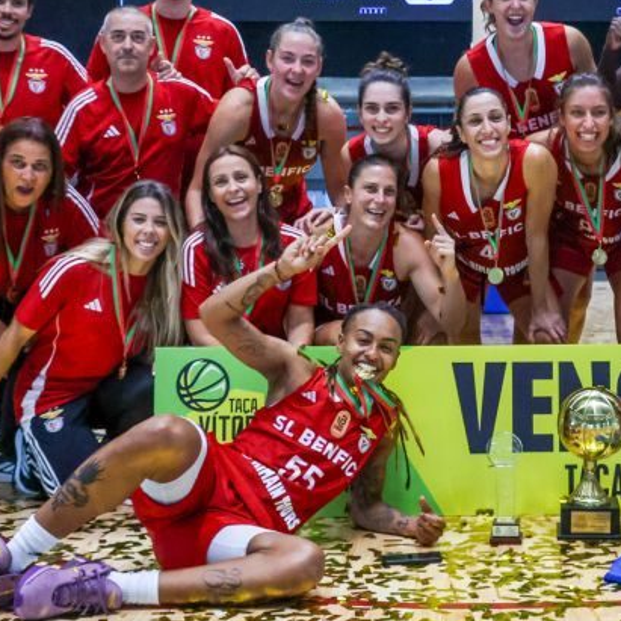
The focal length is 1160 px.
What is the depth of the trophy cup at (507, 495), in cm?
331.8
